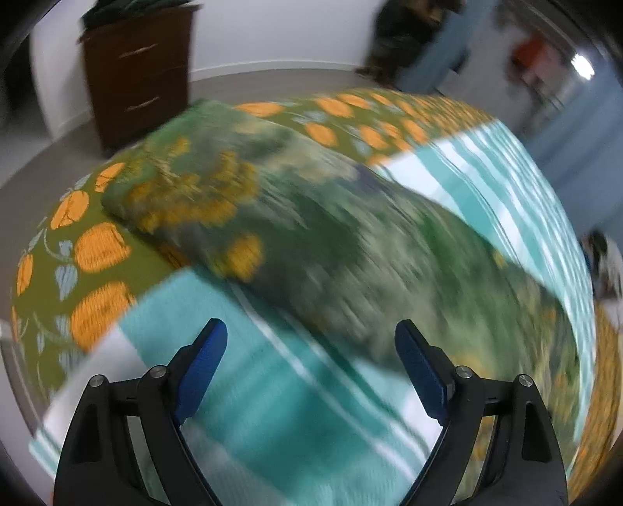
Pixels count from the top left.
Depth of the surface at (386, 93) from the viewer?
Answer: Close to 35.4 cm.
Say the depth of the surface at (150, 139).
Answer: Estimated at 16.3 cm.
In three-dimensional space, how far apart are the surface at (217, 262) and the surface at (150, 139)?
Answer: Somewhere around 14.4 cm.
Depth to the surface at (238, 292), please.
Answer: Looks like 13.7 cm.
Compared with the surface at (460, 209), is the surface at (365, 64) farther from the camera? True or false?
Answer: True.
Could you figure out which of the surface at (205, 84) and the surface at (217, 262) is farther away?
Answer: The surface at (205, 84) lies farther out.
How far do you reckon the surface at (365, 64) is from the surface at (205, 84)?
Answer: About 164.2 cm apart.
